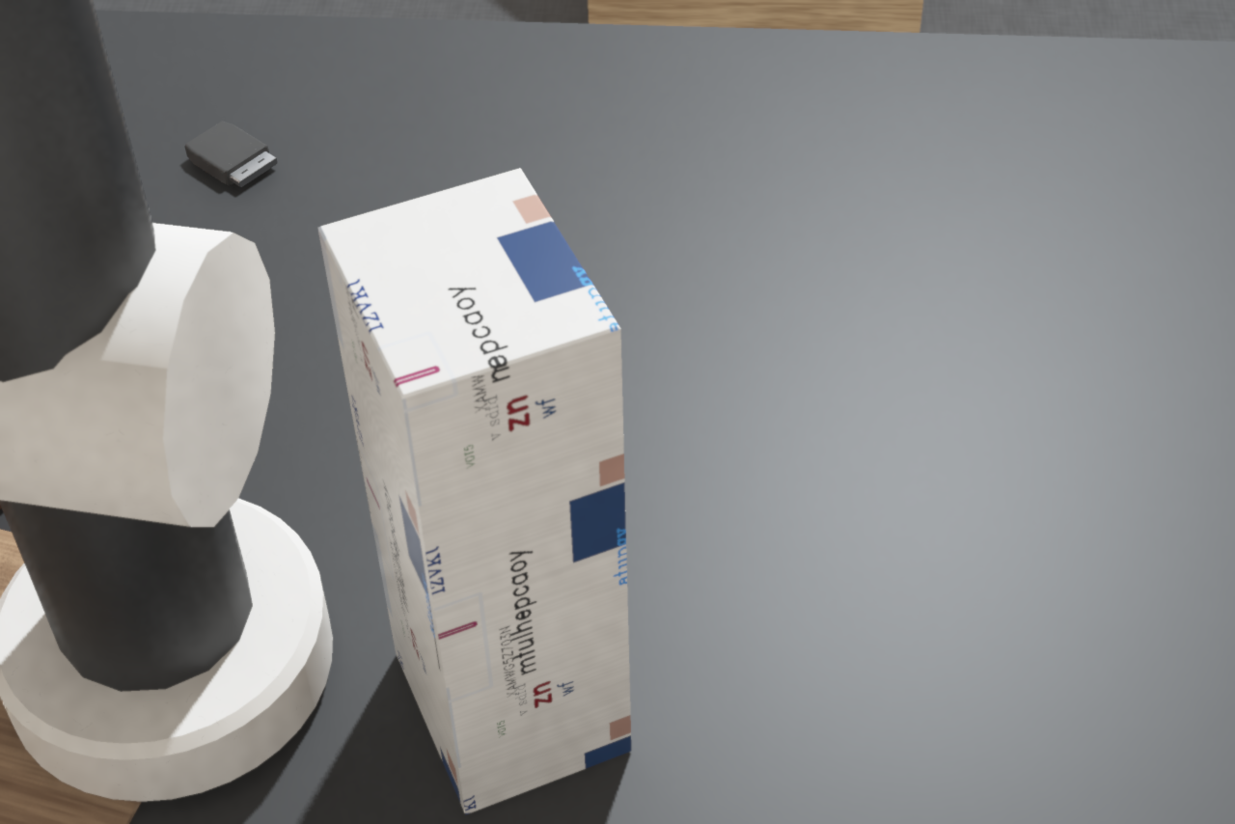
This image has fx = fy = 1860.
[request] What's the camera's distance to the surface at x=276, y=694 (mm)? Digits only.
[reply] 653
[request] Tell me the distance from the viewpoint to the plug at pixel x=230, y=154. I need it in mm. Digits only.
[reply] 894
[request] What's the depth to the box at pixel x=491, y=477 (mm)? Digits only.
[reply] 537
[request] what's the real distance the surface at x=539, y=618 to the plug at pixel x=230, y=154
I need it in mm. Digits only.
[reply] 389
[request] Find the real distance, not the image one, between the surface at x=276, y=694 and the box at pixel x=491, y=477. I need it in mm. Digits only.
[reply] 164
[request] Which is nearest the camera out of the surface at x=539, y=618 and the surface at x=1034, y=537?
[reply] surface at x=539, y=618
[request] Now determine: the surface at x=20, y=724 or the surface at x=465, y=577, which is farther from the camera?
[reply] surface at x=20, y=724
